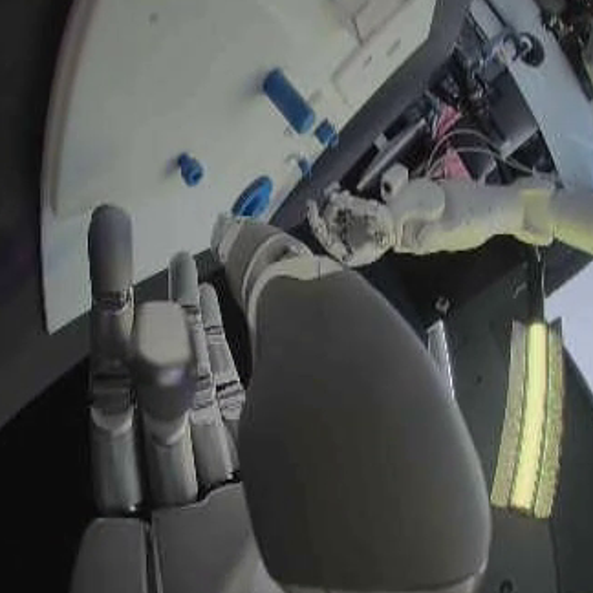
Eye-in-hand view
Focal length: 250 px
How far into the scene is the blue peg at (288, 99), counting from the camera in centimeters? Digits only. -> 14.8
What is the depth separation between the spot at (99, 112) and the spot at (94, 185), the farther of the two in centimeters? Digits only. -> 2.3
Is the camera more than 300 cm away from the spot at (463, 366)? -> no
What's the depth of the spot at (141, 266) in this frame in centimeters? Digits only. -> 21.5
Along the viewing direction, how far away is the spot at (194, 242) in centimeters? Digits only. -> 28.5
